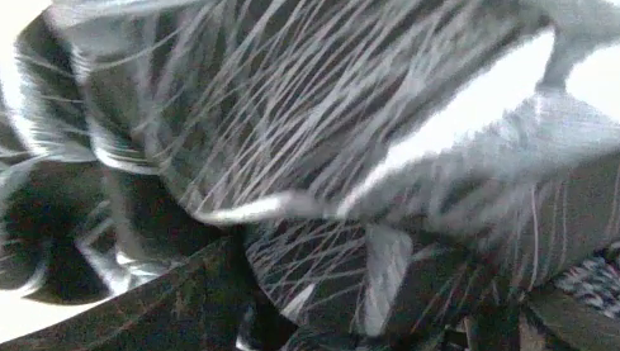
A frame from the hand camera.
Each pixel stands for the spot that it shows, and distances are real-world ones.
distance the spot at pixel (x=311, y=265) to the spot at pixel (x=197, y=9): 5 cm.
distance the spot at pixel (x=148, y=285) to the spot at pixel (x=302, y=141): 4 cm.
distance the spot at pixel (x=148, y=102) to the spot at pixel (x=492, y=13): 6 cm.
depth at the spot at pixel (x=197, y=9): 10 cm.
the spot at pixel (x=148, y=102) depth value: 11 cm.
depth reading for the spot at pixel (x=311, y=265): 11 cm.
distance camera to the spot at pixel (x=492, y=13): 9 cm.
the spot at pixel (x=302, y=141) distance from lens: 10 cm.
